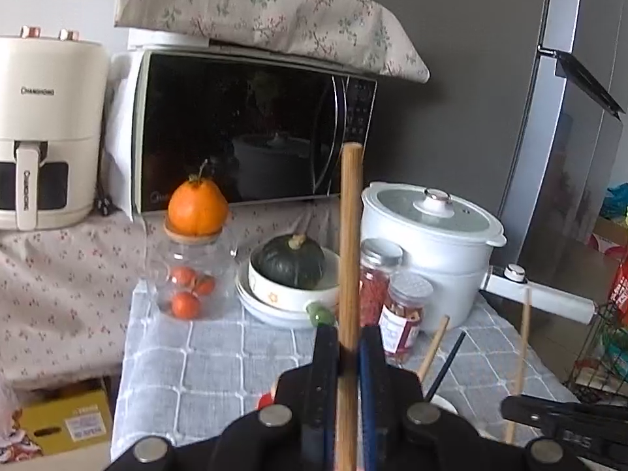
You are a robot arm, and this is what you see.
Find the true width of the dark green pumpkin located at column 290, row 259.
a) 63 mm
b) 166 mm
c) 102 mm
c)
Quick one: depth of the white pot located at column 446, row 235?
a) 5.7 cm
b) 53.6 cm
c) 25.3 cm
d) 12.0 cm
b)
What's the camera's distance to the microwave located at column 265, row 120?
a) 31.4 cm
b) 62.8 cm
b)
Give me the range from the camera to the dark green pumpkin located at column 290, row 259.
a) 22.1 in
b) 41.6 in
a)
